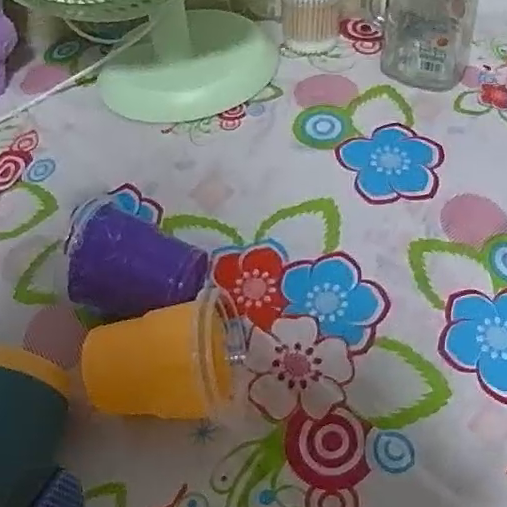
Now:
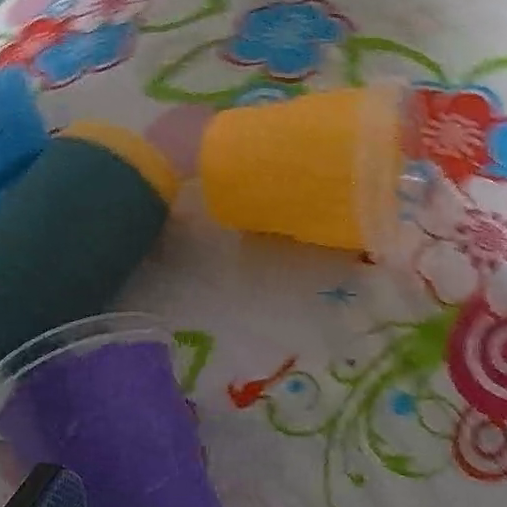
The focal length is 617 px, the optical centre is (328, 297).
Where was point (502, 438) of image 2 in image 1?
[339, 502]
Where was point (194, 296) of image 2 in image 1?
[102, 458]
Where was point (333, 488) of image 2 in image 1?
out of view
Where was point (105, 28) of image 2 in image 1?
out of view
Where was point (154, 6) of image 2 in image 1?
out of view
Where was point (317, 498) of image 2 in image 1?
out of view
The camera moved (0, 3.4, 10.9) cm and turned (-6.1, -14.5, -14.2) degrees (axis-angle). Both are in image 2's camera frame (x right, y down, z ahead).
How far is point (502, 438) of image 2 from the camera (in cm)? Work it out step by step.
Match in image 1: (339, 502)
Lens distortion: too large to triangulate
Estimated depth ~ 22.5 cm
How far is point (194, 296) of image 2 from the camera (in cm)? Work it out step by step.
Match in image 1: (102, 458)
Lens distortion: too large to triangulate
Estimated depth ~ 26.8 cm
